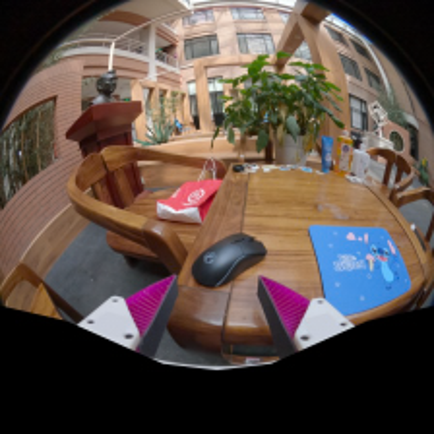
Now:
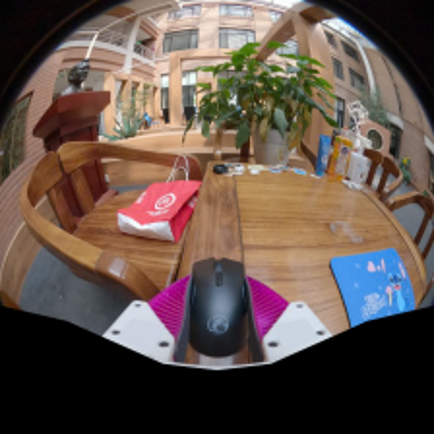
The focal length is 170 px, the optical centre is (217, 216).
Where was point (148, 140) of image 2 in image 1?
[180, 146]
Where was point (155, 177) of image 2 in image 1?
[187, 179]
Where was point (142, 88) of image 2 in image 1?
[170, 95]
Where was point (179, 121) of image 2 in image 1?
[209, 127]
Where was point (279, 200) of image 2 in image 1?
[280, 189]
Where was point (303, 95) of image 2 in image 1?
[311, 101]
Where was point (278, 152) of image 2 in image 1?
[295, 154]
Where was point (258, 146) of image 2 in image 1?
[278, 150]
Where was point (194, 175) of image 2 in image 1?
[220, 175]
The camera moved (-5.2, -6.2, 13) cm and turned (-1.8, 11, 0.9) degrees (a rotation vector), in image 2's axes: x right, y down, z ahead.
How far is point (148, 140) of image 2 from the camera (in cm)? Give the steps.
Match in image 1: (180, 146)
Lens distortion: too large to triangulate
Depth: about 180.2 cm
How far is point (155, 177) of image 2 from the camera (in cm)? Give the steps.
Match in image 1: (187, 179)
Lens distortion: small
Without the rotation = (187, 179) rotated by (1.8, -11, -0.9) degrees = (151, 172)
Disparity in y = 172 - 177 = -5 px, too small to triangulate
Depth: about 167.3 cm
